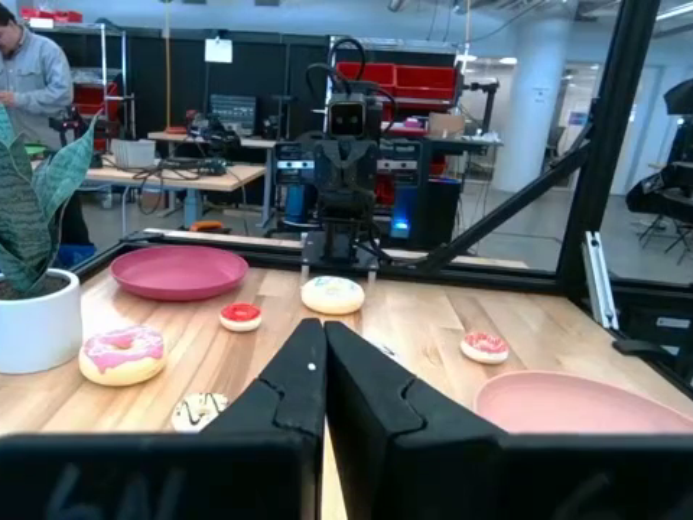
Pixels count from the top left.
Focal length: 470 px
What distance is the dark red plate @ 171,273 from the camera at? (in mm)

696

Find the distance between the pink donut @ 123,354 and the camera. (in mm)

435

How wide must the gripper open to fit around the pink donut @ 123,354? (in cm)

7.7

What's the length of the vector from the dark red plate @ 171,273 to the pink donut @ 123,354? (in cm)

27.1

